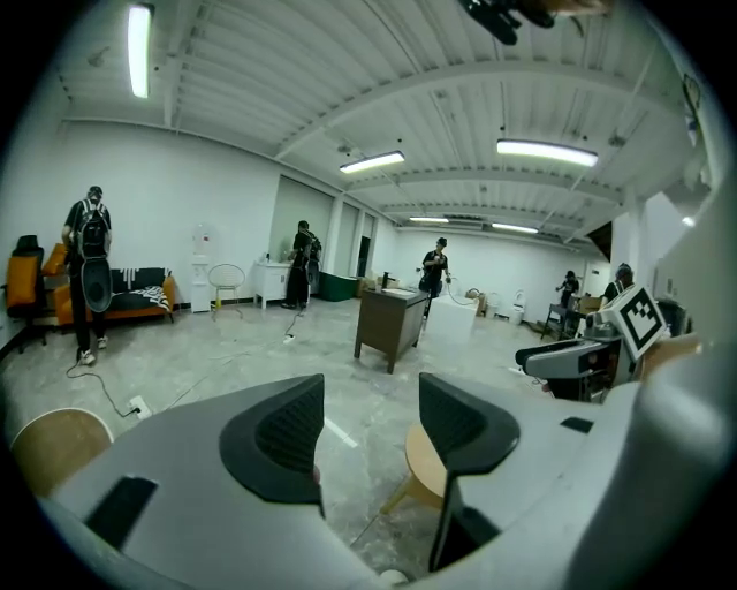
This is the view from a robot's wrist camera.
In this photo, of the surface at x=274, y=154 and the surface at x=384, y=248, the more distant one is the surface at x=384, y=248.
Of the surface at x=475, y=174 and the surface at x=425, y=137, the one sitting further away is the surface at x=475, y=174.
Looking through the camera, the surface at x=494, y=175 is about 2.1 m away.
